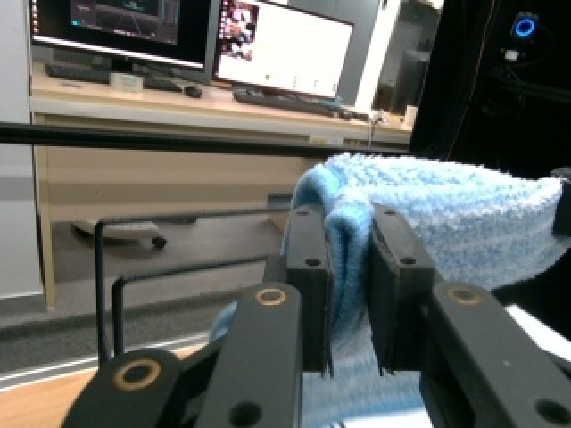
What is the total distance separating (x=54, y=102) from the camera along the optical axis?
1094 mm

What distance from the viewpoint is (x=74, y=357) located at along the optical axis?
1198mm

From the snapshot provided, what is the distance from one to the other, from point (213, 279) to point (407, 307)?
1694mm

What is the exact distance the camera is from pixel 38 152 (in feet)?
3.801

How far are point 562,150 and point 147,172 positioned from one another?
143.7cm

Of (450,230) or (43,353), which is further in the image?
(43,353)

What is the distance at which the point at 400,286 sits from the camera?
2.90 inches

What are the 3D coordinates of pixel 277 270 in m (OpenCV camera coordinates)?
(-0.002, 0.013, 0.087)

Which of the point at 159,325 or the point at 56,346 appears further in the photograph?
the point at 159,325

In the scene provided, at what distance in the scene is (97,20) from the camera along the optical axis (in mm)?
1414

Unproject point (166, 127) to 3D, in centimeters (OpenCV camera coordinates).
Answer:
(-38.5, -28.3, 128.1)

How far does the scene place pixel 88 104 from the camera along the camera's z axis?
3.719 ft

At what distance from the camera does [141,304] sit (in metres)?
1.486

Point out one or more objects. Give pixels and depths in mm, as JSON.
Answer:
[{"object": "towel", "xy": [448, 214], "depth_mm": 125}]

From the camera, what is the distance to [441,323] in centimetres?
6.4

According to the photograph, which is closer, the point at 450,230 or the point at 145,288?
the point at 450,230

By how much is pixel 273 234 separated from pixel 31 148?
1.287 meters

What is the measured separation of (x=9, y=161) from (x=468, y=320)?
52.69 inches
